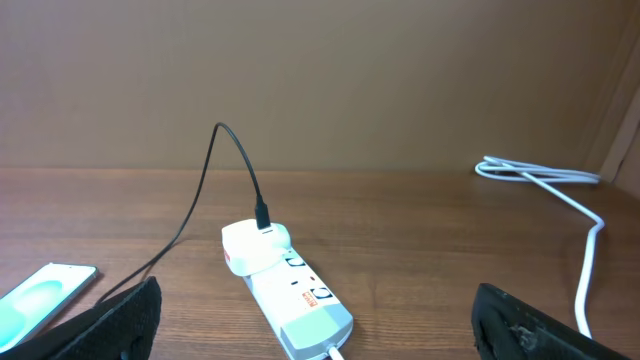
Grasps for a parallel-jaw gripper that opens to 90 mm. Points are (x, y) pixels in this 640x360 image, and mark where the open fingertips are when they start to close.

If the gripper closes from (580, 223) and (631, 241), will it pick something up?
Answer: No

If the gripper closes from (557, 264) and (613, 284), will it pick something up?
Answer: Yes

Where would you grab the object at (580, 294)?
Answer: [[572, 254], [601, 264]]

